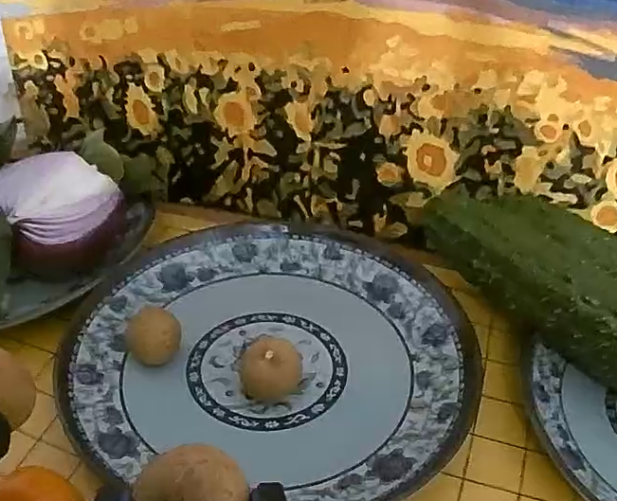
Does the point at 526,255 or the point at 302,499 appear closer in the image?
the point at 302,499

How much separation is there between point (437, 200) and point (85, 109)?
0.23 metres

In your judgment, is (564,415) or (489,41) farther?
(489,41)

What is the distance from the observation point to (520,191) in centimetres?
29.2

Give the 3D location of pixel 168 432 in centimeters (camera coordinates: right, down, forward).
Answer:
(-5.3, 6.9, 21.0)

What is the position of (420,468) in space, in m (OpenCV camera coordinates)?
(0.041, 0.073, 0.189)

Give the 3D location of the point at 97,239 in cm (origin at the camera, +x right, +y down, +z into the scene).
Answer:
(-10.0, -0.7, 26.5)

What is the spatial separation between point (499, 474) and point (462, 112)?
170 mm

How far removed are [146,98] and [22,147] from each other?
11.8 cm

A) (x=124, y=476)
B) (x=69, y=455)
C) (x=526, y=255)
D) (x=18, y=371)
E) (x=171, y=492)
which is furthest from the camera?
(x=526, y=255)

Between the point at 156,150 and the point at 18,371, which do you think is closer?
the point at 18,371

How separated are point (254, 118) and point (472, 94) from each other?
0.12 meters

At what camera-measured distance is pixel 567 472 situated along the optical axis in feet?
0.62

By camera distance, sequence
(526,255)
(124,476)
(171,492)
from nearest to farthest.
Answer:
1. (171,492)
2. (124,476)
3. (526,255)

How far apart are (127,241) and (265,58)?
12.2 centimetres

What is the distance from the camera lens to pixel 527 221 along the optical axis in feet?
0.83

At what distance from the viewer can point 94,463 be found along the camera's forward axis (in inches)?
7.12

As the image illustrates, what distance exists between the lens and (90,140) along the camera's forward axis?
31.4 cm

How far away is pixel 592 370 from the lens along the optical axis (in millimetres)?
218

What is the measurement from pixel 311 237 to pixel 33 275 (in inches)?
5.76

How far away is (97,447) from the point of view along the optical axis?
191 mm

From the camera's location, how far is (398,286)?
276mm

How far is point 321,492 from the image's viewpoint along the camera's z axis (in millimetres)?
188
